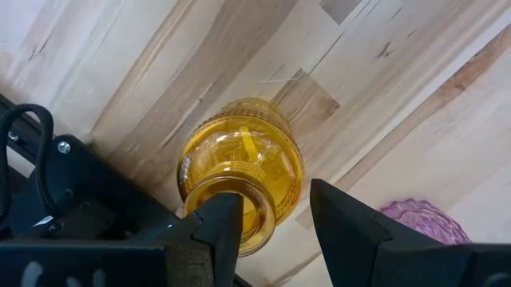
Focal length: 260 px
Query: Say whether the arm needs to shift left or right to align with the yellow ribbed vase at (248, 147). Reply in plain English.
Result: Left, I think.
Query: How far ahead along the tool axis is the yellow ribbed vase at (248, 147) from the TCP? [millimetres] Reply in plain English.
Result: 11 mm along the approach axis.
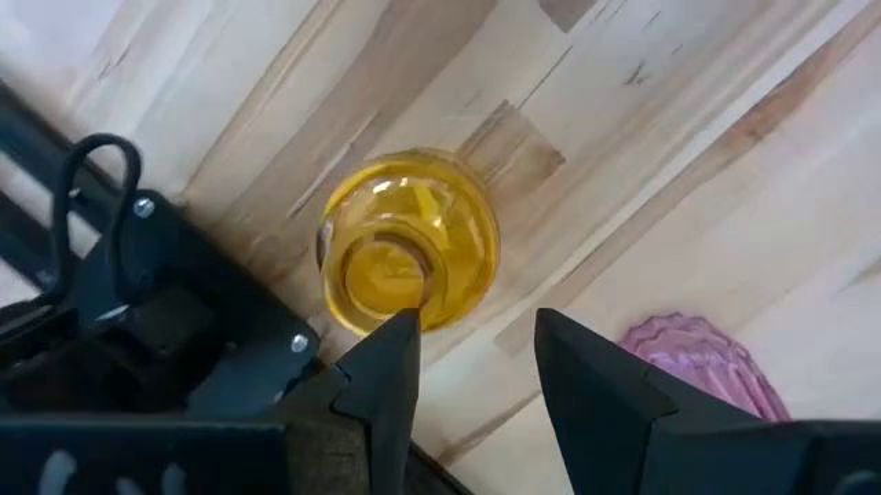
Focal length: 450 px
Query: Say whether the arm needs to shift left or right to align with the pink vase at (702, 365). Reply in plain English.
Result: Right, I think.
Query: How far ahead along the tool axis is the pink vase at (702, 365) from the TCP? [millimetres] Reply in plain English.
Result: 86 mm along the approach axis.
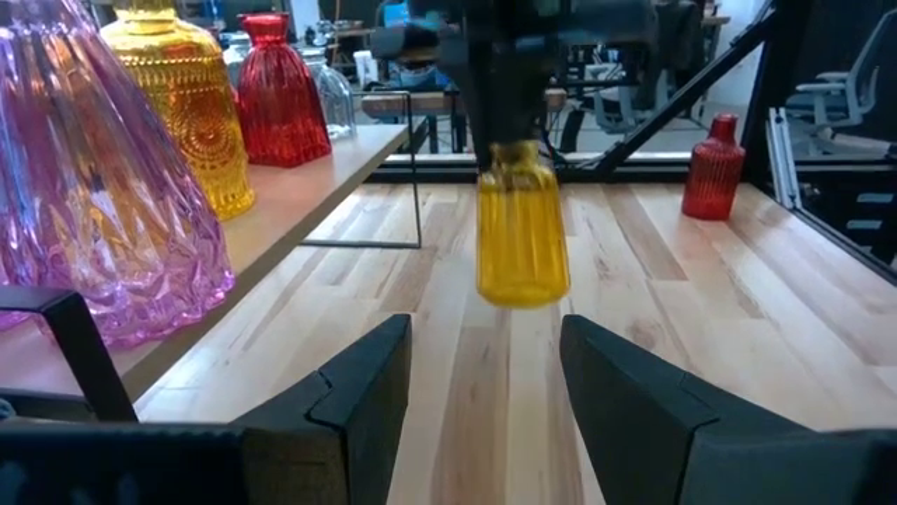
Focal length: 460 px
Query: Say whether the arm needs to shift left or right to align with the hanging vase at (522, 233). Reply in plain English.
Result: Right, I think.
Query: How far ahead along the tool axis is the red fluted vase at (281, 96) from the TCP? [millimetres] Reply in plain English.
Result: 271 mm along the approach axis.
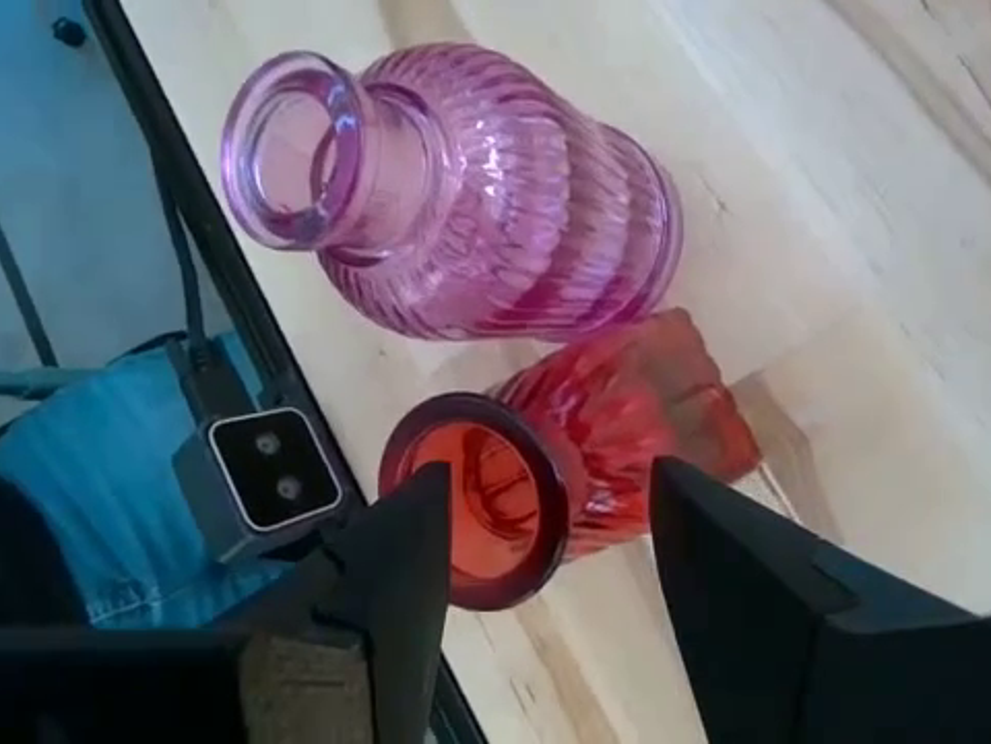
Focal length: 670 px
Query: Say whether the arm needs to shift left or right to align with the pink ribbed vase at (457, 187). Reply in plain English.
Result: Left, I think.
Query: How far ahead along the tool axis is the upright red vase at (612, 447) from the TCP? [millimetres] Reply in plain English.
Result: 29 mm along the approach axis.
